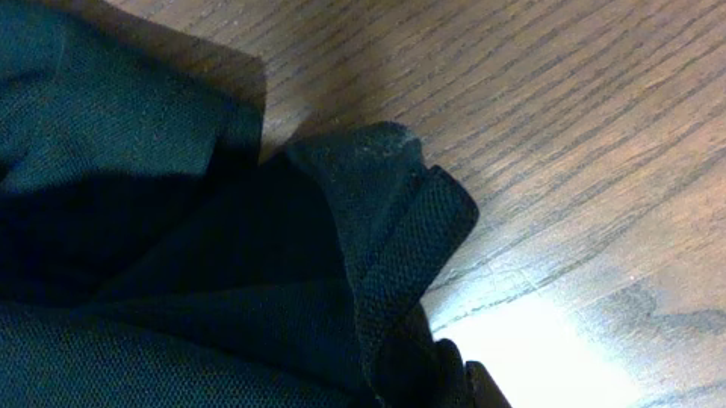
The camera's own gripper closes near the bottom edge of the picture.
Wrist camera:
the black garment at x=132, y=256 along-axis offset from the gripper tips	6.4 cm
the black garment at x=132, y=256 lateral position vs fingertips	left by 9.4 cm
